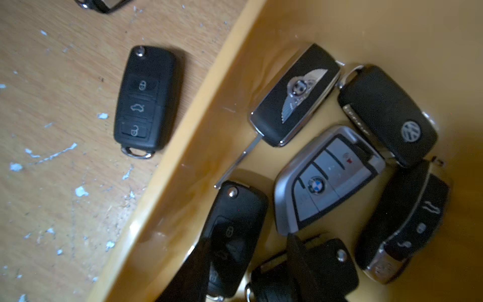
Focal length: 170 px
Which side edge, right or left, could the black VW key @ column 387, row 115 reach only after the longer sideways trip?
left

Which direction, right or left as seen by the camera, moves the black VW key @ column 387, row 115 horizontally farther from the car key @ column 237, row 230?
right

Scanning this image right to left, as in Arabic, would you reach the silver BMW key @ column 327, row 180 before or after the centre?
before

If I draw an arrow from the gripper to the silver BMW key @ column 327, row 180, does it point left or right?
right

